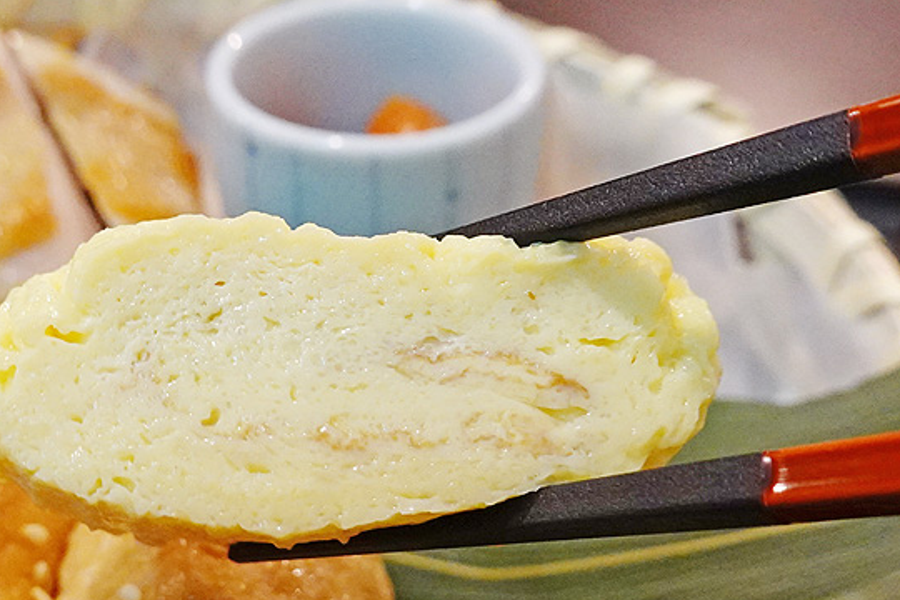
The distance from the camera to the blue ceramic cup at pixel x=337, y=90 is 27.6 cm.
